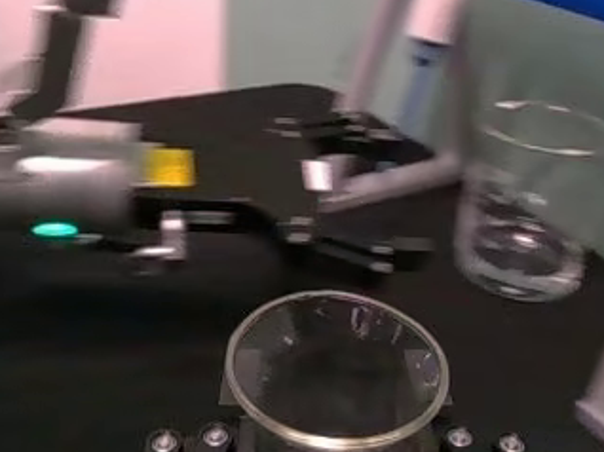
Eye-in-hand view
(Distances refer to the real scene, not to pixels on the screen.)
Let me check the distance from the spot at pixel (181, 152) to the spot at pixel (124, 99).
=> The direct distance between the spot at pixel (181, 152) and the spot at pixel (124, 99) works out to 79.7 cm.
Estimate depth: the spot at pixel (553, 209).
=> The depth of the spot at pixel (553, 209) is 49.8 cm.
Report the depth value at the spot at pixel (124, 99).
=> The camera's distance to the spot at pixel (124, 99) comes out to 113.1 cm.
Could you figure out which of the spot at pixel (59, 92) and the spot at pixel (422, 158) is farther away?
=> As for the spot at pixel (59, 92) and the spot at pixel (422, 158), the farther away is the spot at pixel (422, 158).
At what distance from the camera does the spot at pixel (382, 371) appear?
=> Along the camera's viewing axis, the spot at pixel (382, 371) is 17.8 cm out.
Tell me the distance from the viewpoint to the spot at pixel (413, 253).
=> From where the picture was taken, the spot at pixel (413, 253) is about 37.2 cm away.
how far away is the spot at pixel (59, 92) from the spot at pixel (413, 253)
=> distance from the spot at pixel (413, 253) to the spot at pixel (59, 92) is roughly 18.2 cm
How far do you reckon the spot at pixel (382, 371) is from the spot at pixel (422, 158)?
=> The distance separating the spot at pixel (382, 371) and the spot at pixel (422, 158) is roughly 56.7 cm.
